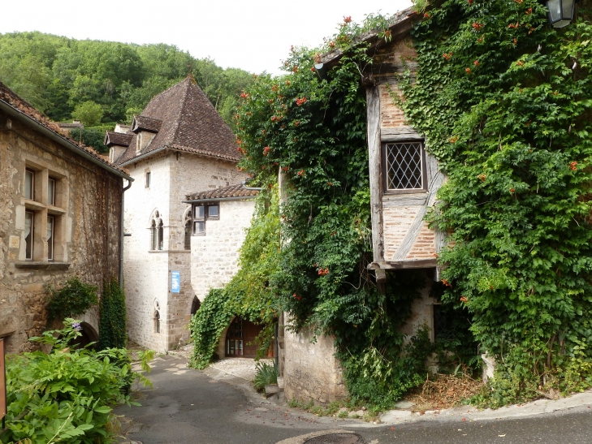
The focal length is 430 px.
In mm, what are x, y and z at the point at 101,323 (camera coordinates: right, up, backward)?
(-4373, -2279, -9590)

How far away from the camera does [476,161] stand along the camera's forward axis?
254 inches

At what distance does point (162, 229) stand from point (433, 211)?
45.7ft

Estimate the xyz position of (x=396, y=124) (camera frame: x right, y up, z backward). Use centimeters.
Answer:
(163, 157, -691)

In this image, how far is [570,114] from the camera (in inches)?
231

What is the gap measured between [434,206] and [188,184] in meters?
13.3

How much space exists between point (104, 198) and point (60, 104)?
34.2 m

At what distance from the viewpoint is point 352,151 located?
764 cm

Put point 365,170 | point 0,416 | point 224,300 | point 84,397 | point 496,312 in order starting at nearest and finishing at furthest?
1. point 0,416
2. point 84,397
3. point 496,312
4. point 365,170
5. point 224,300

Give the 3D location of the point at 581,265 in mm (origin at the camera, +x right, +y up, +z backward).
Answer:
(3789, -572, -5683)

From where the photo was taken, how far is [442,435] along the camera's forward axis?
17.3 feet

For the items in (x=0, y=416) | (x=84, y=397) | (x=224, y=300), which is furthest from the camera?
(x=224, y=300)

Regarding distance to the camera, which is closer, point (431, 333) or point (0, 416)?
point (0, 416)

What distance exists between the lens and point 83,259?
899 centimetres

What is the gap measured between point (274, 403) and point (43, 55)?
4608 centimetres

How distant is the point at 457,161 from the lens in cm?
666

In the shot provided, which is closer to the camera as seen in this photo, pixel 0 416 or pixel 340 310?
pixel 0 416

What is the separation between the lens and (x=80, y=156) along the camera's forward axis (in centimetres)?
896

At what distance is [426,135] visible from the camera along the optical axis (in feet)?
22.2

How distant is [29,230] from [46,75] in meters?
37.4

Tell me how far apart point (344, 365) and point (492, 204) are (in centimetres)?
365

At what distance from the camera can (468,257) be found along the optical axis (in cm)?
618

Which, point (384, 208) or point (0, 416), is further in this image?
point (384, 208)
